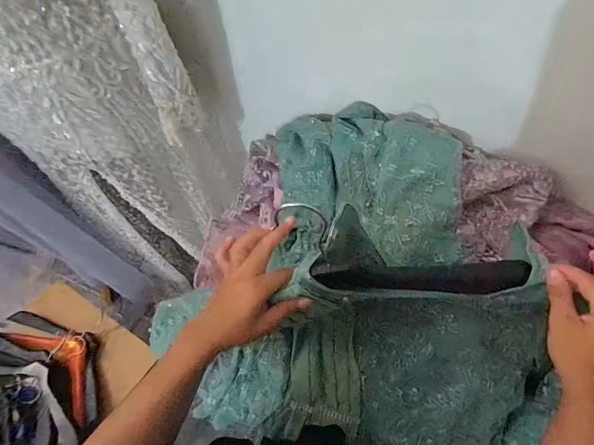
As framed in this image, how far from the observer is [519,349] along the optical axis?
0.462 m

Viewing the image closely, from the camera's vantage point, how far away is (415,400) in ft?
1.582

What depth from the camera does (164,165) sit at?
0.679 metres

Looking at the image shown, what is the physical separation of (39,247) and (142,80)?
0.841 m

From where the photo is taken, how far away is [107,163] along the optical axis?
0.627 metres

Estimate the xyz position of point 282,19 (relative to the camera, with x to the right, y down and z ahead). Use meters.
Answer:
(-0.018, -0.283, 0.539)

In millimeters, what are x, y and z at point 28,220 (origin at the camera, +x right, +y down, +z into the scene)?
(-712, -2, 1039)

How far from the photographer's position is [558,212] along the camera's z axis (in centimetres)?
51.2

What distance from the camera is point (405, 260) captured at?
0.494m

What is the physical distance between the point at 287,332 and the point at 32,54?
18.36 inches

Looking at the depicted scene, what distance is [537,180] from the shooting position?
1.596 feet

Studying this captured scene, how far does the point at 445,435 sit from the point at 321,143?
0.457m

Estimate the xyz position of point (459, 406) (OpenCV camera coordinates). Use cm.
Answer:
(21.7, 24.5, 46.6)

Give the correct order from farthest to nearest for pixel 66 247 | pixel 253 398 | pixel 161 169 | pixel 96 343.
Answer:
pixel 66 247 > pixel 96 343 > pixel 161 169 > pixel 253 398

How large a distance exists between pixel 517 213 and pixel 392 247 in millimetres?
178

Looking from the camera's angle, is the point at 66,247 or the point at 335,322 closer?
the point at 335,322

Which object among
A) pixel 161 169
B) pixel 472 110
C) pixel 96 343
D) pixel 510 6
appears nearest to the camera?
pixel 510 6

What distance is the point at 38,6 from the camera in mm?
423

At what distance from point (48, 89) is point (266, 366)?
0.471 meters

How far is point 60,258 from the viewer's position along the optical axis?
1202 mm

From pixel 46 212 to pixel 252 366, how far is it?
81.0 centimetres

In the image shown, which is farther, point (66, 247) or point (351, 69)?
point (66, 247)

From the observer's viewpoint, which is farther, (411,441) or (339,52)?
(339,52)
